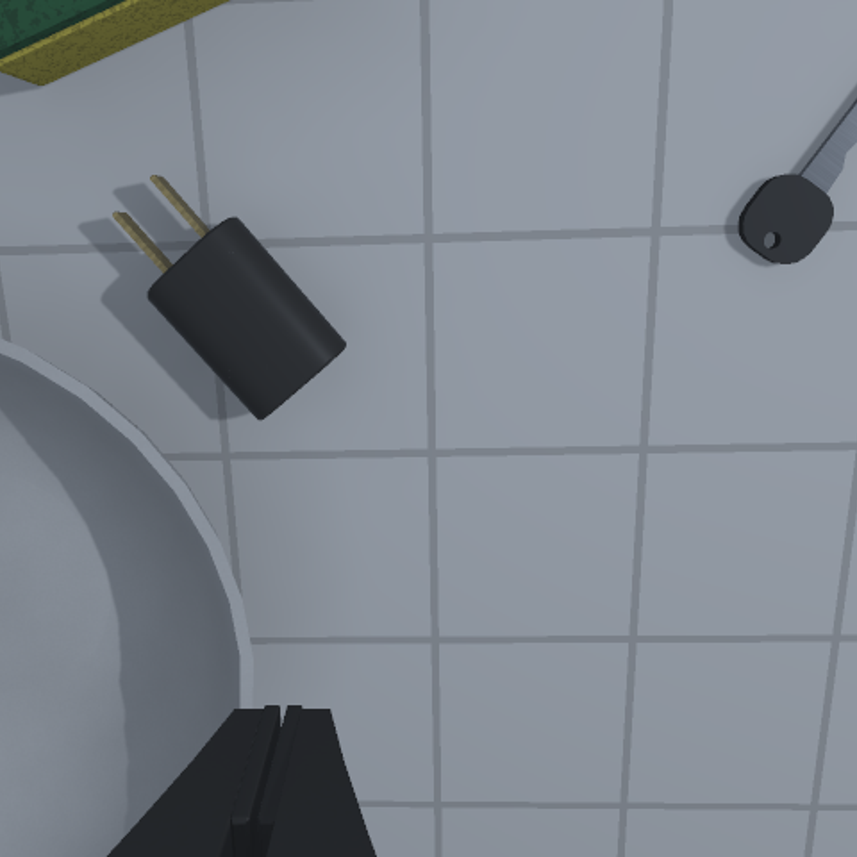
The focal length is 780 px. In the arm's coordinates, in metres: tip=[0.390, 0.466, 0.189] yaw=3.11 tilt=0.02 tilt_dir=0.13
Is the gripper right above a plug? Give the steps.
Plug: pixel (238, 309)
Where the gripper would land: (347, 516)
Gap right in the picture ≈ -0.022 m
Gap up in the picture ≈ 0.059 m
Picture right, in the arm's axes = (cos(yaw), sin(yaw)) = (cos(3.11), sin(3.11)) = (-1.000, 0.032)
Picture up, in the arm's axes = (-sin(yaw), cos(yaw)) = (-0.032, -1.000)
Move = gap right × picture right + gap up × picture up = -0.022 × (-1.000, 0.032) + 0.059 × (-0.032, -1.000) = (0.020, -0.060) m
New position = tip + move = (0.390, 0.466) + (0.020, -0.060) = (0.410, 0.406) m
Length of the move = √(0.020² + (-0.060)²) = 0.063 m
Lined up (within 0.02 m)? 0.063 ≥ 0.02, so no
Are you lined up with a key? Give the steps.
Key: pixel (806, 191)
Where the gripper would land: (347, 516)
Gap right in the picture ≈ 0.111 m
Gap up in the picture ≈ 0.083 m
Picture right, in the arm's axes = (cos(yaw), sin(yaw)) = (cos(3.11), sin(3.11)) = (-1.000, 0.032)
Picture up, in the arm's axes = (-sin(yaw), cos(yaw)) = (-0.032, -1.000)
Move = gap right × picture right + gap up × picture up = 0.111 × (-1.000, 0.032) + 0.083 × (-0.032, -1.000) = (-0.114, -0.079) m
New position = tip + move = (0.390, 0.466) + (-0.114, -0.079) = (0.276, 0.387) m
Length of the move = √((-0.114)² + (-0.079)²) = 0.139 m
Lined up (within 0.02 m)? 0.139 ≥ 0.02, so no
